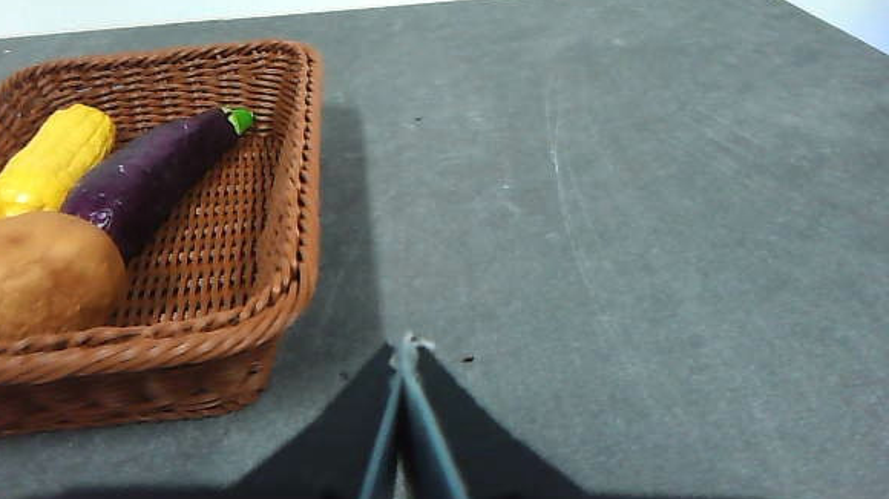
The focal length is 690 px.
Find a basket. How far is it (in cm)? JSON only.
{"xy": [223, 279], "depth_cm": 32.9}
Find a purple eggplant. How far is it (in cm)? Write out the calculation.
Pixel: (127, 195)
Edges: (133, 141), (188, 189)
Size in the image = sqrt((188 - 133)^2 + (189 - 141)^2) = 73 px
True size: about 3.6 cm
Distance = focal length * true size / size in the image = 690 * 3.6 / 73 = 34.0 cm
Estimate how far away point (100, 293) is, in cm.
27.3
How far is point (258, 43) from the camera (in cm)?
44.0
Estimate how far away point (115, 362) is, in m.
0.22
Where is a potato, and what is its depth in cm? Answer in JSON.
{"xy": [22, 276], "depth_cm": 25.3}
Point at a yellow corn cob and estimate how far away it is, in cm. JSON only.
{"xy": [36, 181], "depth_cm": 33.1}
